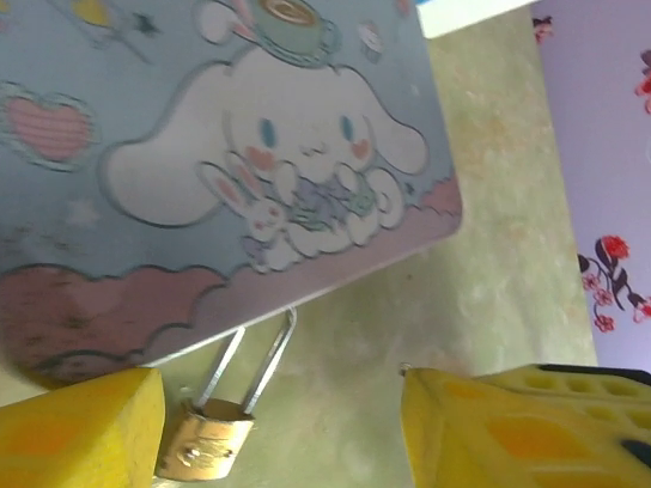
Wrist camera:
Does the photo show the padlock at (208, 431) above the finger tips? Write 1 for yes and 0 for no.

0

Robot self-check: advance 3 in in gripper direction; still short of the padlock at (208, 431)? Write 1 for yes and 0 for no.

0

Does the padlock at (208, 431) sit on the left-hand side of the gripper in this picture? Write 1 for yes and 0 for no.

1

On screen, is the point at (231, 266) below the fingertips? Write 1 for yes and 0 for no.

0

